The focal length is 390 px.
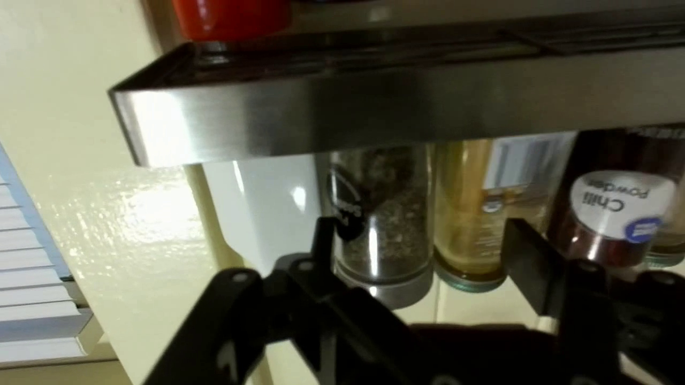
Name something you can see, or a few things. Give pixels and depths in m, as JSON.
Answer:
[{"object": "white container", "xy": [262, 208], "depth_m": 0.160}, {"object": "chili powder jar", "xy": [604, 214], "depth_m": 0.159}, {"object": "amber jar", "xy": [471, 214], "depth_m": 0.167}]

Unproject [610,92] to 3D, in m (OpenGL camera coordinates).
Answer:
(0.080, 0.031, -0.119)

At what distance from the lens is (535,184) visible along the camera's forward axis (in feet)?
0.52

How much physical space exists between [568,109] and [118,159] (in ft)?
0.62

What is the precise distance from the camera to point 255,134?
4.55 inches

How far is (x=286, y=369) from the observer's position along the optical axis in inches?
12.12

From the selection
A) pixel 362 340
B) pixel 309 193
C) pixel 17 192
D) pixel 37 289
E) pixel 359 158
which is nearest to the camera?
pixel 362 340

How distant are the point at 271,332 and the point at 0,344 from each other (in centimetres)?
40.1

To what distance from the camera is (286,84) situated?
0.11 metres

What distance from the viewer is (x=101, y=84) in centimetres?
16.9

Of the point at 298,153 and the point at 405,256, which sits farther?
the point at 405,256

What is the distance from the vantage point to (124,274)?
0.745ft

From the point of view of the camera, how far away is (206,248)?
219 millimetres

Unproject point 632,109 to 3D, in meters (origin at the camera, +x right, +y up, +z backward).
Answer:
(0.089, 0.026, -0.122)

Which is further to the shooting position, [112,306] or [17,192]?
[17,192]

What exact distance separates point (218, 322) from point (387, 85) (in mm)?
77

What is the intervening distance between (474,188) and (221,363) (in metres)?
0.11

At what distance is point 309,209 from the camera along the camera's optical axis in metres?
0.16
